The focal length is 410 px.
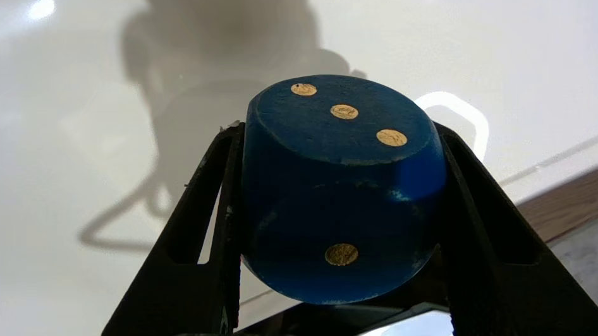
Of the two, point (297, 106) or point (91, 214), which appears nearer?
point (297, 106)

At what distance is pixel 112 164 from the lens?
0.671 feet

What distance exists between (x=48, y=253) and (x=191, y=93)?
121 millimetres

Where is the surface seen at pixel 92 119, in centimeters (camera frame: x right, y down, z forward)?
(-9.6, -2.3, 19.3)

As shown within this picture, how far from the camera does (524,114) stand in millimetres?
214

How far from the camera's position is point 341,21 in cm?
18.3

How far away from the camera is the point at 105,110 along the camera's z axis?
0.19 metres

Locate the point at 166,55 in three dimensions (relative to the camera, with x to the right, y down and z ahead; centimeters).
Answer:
(-5.9, -5.0, 18.3)

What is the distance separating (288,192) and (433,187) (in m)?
0.04

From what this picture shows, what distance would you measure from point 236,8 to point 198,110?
0.05 meters

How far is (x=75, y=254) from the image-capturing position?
0.743ft

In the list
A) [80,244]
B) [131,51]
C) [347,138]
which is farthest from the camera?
[80,244]

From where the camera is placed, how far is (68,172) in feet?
0.67

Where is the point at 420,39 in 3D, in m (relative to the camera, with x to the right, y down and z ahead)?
(0.055, -0.059, 0.190)

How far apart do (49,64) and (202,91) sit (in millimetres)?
66

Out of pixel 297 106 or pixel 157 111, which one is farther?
pixel 157 111

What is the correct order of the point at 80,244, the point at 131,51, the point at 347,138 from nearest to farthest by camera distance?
the point at 347,138
the point at 131,51
the point at 80,244

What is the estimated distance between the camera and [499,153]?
22.4cm

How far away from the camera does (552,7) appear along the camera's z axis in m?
0.19

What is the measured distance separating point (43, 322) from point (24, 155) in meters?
0.11

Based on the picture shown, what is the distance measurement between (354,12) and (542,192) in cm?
15.1

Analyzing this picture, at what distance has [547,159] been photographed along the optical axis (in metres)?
0.23

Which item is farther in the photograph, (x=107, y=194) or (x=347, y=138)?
(x=107, y=194)
